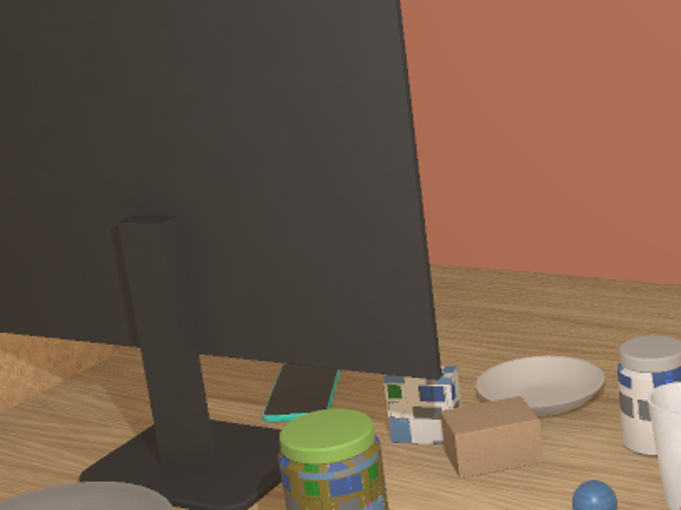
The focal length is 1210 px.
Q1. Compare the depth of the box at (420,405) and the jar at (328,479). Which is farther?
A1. The box

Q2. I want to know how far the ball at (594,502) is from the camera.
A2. 106.2cm

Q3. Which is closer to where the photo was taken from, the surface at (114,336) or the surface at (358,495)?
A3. The surface at (358,495)

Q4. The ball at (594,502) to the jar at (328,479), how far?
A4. 24.2cm

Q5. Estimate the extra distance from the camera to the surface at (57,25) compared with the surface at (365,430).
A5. 18.9cm

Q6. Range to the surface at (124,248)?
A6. 122.0cm

